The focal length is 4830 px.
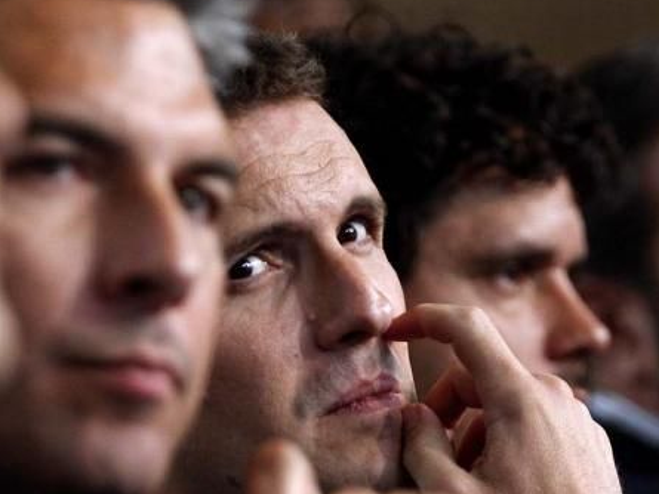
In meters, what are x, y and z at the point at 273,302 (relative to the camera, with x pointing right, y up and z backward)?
(-0.05, -0.05, -3.96)

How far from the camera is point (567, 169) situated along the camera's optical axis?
5.10 metres

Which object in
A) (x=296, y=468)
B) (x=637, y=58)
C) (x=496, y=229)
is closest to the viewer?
(x=296, y=468)

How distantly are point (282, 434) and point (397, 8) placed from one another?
33.7 feet

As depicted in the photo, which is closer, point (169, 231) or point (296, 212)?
point (169, 231)

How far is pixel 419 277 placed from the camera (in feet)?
15.8

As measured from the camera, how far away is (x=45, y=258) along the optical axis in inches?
111

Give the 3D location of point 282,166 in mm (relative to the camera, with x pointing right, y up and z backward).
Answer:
(-40, 68, -4042)

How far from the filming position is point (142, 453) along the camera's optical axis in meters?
2.81

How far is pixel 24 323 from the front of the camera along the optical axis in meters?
2.81

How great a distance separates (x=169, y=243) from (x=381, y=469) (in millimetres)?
1027

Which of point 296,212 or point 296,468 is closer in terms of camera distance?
point 296,468

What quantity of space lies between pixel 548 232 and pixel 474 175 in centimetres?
10

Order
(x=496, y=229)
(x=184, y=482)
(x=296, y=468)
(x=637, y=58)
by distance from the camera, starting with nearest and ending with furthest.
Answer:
(x=296, y=468)
(x=184, y=482)
(x=496, y=229)
(x=637, y=58)

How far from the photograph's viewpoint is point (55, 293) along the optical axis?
2.81 meters

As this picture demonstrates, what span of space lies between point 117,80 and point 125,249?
0.16 meters

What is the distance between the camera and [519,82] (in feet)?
16.1

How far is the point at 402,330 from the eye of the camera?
12.9 feet

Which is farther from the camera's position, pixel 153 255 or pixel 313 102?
pixel 313 102

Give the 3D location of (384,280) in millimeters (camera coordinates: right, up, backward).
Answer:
(47, -28, -4111)

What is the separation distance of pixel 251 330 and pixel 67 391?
1126mm

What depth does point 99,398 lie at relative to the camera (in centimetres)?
280

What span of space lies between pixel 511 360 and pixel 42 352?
1100 millimetres
